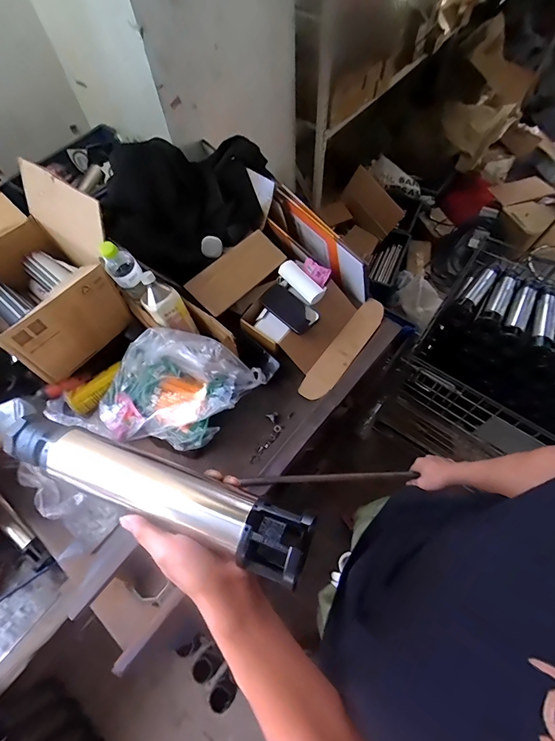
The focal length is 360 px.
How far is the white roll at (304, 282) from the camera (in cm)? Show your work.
Edge pixels: (280, 265), (320, 300)
Real span ≈ 14.0 cm
Span in the image = √((320 − 280)² + (300 − 265)²) = 53 px
Depth = focal length × real span ÷ span in the image = 360 × 14.0 ÷ 53 = 95.1 cm
